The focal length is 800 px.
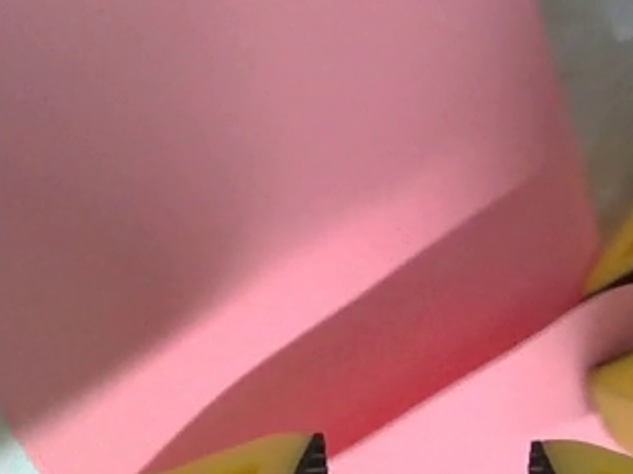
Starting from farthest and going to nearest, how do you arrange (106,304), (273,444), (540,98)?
(540,98)
(106,304)
(273,444)

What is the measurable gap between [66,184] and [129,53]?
1.8 cm

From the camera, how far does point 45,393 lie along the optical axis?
109 millimetres

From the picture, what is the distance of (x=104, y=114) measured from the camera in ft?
0.343

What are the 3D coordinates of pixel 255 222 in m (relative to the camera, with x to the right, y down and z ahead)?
(-0.008, -0.002, 0.117)

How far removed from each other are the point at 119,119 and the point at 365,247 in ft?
0.141

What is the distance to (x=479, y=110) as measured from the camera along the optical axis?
133mm

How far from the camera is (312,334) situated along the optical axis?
0.126 metres

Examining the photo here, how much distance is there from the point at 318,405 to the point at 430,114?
0.163ft

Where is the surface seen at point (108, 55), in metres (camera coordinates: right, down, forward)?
(-0.026, -0.023, 0.103)

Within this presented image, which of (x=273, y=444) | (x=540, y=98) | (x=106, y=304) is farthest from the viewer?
(x=540, y=98)

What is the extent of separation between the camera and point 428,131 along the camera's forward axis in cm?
12.9

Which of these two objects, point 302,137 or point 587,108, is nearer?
point 302,137

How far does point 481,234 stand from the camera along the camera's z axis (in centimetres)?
13.9

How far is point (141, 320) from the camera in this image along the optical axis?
113 millimetres

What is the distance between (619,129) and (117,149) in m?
0.096

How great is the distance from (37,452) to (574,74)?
10.6cm

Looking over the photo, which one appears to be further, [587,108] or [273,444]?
[587,108]

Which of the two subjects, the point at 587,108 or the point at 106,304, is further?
the point at 587,108

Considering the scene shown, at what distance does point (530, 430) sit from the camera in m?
0.154

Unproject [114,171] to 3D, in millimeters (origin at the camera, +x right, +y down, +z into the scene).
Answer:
(-26, -9, 107)

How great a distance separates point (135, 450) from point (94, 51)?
2.13 inches

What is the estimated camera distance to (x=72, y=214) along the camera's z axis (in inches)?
4.14
